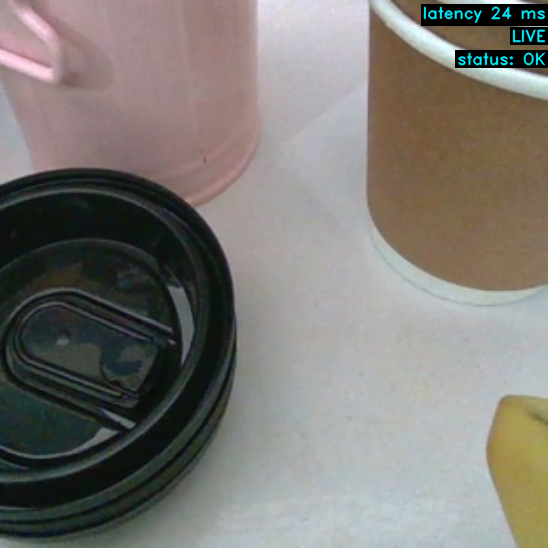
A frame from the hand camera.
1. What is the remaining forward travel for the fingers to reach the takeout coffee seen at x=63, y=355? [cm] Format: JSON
{"answer_cm": 5.1}
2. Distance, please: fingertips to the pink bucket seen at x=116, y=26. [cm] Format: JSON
{"answer_cm": 10.0}
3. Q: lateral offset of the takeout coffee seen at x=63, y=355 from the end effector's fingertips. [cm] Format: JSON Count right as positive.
{"right_cm": -3.4}
